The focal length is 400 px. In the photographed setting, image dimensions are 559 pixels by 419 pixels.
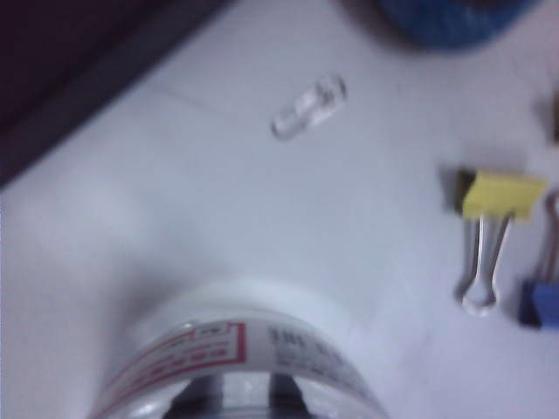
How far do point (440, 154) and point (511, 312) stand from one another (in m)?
0.064

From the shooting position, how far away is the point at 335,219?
0.439 feet

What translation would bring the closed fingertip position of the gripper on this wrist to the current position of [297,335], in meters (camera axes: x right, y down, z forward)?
(0.013, 0.003, 0.034)

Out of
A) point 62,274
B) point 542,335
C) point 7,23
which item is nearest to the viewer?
point 7,23

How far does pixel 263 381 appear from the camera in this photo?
0.095m

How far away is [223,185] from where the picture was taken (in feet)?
0.421

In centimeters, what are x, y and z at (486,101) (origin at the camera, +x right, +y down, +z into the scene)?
(6.8, -3.7, 13.6)

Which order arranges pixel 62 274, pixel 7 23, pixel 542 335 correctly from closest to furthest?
1. pixel 7 23
2. pixel 62 274
3. pixel 542 335

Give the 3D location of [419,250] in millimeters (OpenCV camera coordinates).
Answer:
(46, 14, 138)

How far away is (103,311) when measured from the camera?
127 mm

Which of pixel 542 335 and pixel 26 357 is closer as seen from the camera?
pixel 26 357

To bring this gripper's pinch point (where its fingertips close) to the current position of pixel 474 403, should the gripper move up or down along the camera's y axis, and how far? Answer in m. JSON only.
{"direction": "down", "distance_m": 0.033}

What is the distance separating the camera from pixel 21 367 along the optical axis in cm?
12.5

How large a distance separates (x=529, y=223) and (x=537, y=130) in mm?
33

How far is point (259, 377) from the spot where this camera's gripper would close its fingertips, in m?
0.004

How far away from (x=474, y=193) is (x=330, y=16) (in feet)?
0.244

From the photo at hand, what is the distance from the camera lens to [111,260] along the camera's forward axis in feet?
0.413

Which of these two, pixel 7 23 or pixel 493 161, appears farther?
pixel 493 161

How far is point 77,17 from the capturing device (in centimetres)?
10.1

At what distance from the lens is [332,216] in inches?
5.26

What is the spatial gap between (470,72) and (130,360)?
147 mm

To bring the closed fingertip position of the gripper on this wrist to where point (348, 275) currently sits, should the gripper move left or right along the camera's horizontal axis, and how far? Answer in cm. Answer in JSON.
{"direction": "right", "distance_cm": 3.1}

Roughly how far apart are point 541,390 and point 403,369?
2.21 inches

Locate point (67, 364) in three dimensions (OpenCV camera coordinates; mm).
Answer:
(-70, 49, 127)

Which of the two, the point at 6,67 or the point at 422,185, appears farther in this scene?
the point at 422,185

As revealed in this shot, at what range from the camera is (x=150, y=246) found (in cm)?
12.7

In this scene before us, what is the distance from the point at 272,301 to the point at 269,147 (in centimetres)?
5.1
